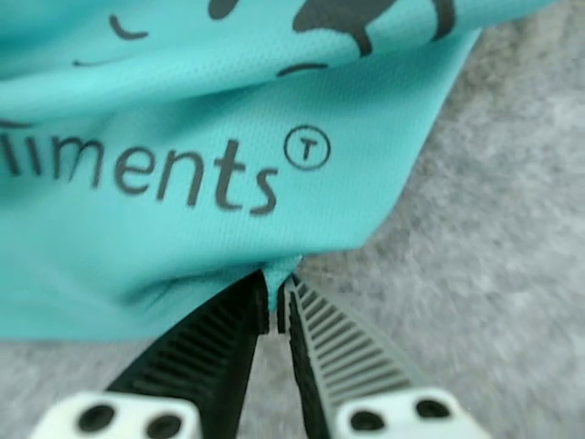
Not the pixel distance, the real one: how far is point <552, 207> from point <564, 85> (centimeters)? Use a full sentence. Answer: The distance separating point <552, 207> and point <564, 85> is roughly 3.5 cm.
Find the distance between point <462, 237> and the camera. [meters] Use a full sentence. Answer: The range from the camera to point <462, 237> is 0.126 m.
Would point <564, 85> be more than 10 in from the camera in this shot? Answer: no
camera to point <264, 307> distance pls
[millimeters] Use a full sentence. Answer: Point <264, 307> appears at a camera distance of 122 mm.
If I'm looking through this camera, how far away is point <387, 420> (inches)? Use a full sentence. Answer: The camera is separated from point <387, 420> by 2.8 in.
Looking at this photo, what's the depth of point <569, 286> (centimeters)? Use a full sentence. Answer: From the lens, point <569, 286> is about 13.3 cm away.
